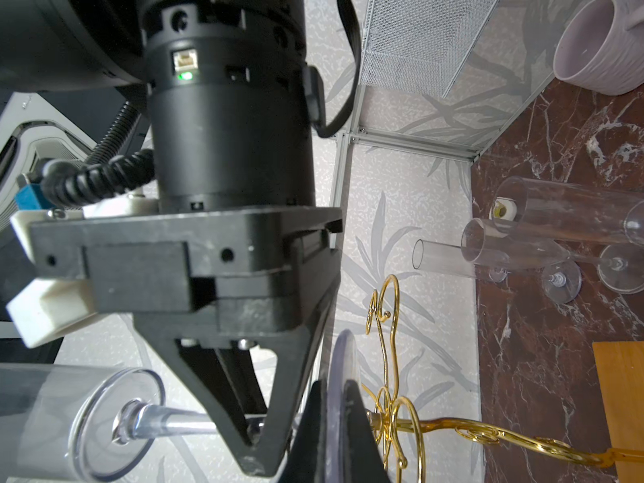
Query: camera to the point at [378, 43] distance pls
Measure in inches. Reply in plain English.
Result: The camera is separated from the point at [378, 43] by 21.0in.
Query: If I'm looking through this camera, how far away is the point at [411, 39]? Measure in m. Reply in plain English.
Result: The range from the camera to the point at [411, 39] is 0.520m.
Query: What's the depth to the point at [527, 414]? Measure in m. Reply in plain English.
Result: The distance from the camera to the point at [527, 414] is 0.457m.
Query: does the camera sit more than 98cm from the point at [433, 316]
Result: no
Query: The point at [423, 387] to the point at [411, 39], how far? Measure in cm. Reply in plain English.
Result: The vector from the point at [423, 387] to the point at [411, 39] has a length of 71.0cm.
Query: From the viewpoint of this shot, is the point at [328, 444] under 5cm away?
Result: no
